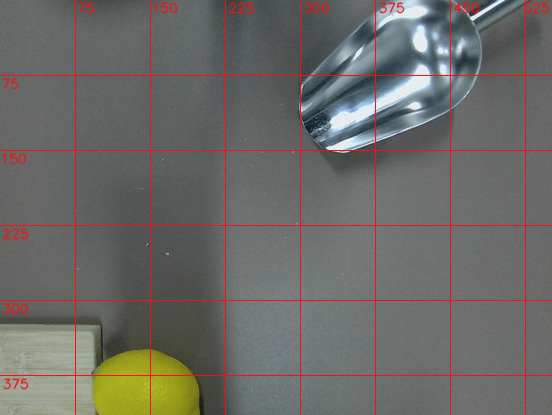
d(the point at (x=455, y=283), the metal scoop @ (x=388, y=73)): 19 centimetres
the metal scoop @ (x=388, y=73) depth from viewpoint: 32 centimetres
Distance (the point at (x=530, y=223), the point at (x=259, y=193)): 24 centimetres
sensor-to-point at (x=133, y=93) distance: 35 centimetres
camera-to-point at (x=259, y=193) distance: 35 centimetres
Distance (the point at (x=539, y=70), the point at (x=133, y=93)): 36 centimetres
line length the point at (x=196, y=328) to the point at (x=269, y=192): 14 centimetres
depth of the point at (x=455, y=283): 36 centimetres
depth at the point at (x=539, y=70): 35 centimetres
